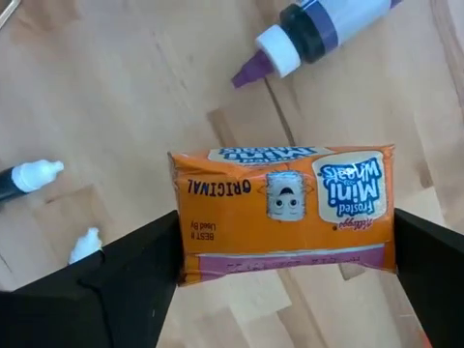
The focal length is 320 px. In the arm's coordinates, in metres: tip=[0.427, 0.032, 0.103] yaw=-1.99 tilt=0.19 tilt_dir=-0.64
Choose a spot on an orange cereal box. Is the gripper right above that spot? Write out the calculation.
Orange cereal box: pixel (287, 207)
Going straight down, the gripper lands at: (294, 226)
Error right in the picture ≈ -0.004 m
Error up in the picture ≈ 0.012 m
Picture right, in the arm's axes = (cos(yaw), sin(yaw)) = (cos(-1.99), sin(-1.99)) = (-0.407, -0.913)
Picture up, in the arm's axes = (-sin(yaw), cos(yaw)) = (0.913, -0.407)
Move = error right × picture right + error up × picture up = -0.004 × (-0.407, -0.913) + 0.012 × (0.913, -0.407) = (0.013, -0.001) m
Goal = tip + move = (0.427, 0.032) + (0.013, -0.001) = (0.440, 0.031) m
Length of the move = √(0.013² + (-0.001)²) = 0.013 m
Lined up (within 0.02 m)? 0.013 < 0.02, so yes
